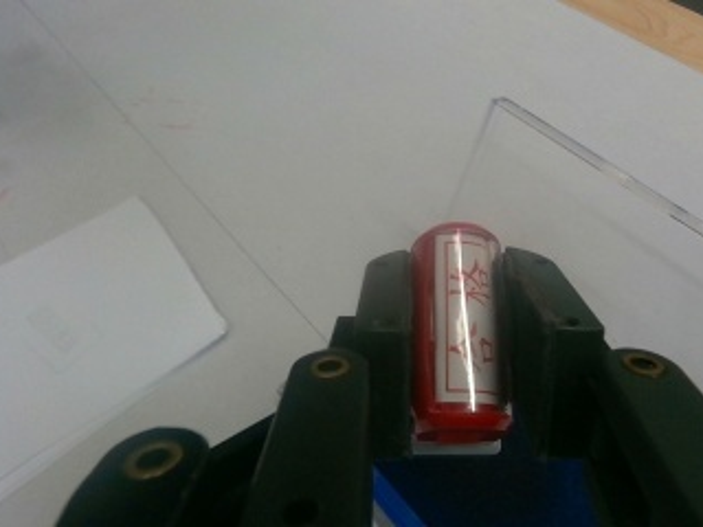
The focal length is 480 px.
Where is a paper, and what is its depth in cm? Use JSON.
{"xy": [91, 315], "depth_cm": 22.4}
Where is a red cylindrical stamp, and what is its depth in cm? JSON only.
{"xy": [458, 400], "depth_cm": 8.7}
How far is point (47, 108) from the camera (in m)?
0.305
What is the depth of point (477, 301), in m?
0.095
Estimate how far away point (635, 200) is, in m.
0.259
